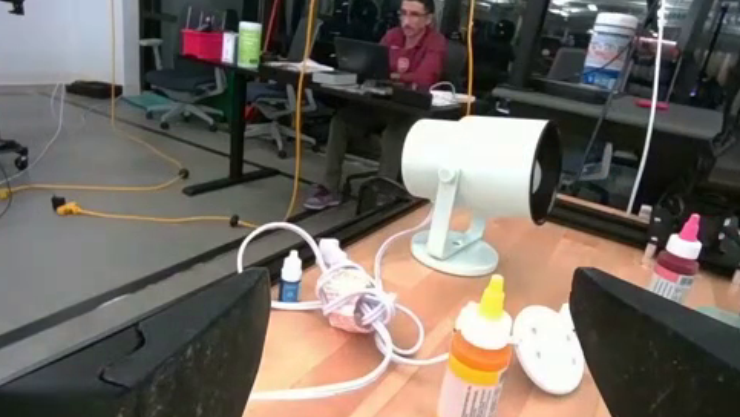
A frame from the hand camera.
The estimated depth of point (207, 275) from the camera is 82.7 inches.
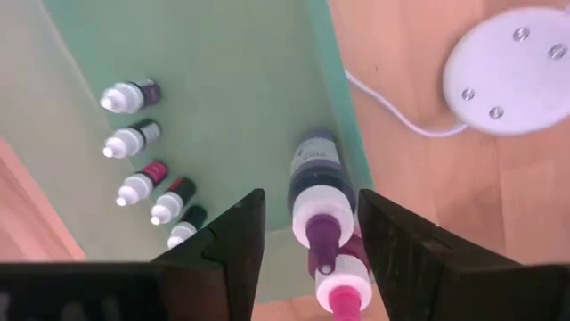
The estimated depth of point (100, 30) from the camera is 7.8 inches.
